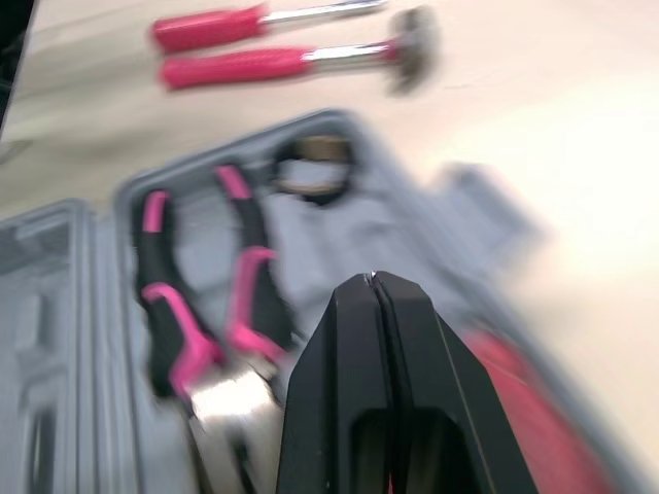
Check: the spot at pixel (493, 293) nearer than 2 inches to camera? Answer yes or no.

No

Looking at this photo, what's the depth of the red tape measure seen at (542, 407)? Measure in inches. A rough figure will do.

4

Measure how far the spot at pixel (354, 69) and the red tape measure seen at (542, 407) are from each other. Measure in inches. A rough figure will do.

9

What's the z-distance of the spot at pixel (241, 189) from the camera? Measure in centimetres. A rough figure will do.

18

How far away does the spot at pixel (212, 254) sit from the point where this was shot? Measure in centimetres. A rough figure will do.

17

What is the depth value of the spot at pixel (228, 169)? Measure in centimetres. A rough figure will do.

19

